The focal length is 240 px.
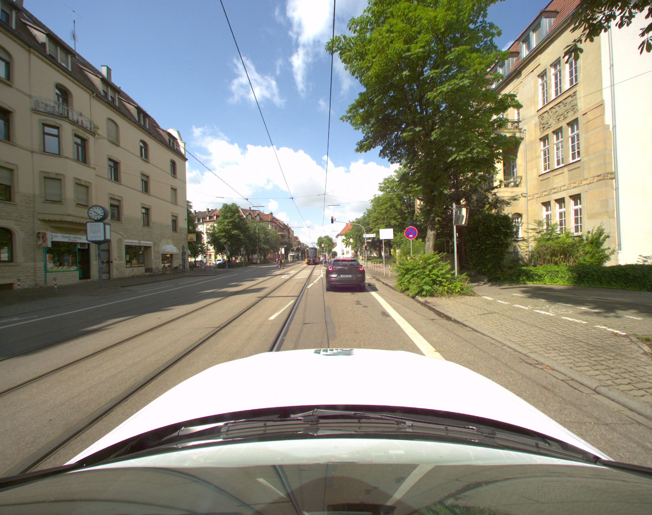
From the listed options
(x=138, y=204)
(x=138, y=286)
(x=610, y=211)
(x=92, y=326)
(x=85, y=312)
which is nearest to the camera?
(x=92, y=326)

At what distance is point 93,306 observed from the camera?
9.54m

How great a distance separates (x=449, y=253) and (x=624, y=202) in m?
8.05

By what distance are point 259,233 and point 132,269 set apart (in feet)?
154

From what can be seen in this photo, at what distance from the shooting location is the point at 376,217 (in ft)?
126

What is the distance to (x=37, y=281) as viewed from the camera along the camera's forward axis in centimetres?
1535

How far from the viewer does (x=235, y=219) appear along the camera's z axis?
1968 inches

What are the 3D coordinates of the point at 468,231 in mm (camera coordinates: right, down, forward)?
(6910, -1225, 12246)

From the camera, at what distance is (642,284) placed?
9.30m

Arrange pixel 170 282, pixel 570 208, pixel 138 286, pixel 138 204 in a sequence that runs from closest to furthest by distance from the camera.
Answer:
pixel 570 208, pixel 138 286, pixel 170 282, pixel 138 204

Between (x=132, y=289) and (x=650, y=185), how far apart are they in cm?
2952

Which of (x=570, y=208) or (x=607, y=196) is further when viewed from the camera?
(x=570, y=208)

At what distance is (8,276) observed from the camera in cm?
1398

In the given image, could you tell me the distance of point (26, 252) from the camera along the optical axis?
14.9 metres

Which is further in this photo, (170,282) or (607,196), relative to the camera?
(170,282)

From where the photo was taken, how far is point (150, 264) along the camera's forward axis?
2598 cm

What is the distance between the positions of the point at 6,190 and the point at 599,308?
27712mm

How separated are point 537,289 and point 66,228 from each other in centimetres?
2711

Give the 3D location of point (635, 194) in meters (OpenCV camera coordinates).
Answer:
(14.86, -2.98, 11.91)

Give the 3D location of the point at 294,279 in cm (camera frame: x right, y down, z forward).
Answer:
(-247, 161, 1691)

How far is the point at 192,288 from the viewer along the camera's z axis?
1473 cm

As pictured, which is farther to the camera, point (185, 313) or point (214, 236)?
point (214, 236)

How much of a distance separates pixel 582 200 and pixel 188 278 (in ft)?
97.9
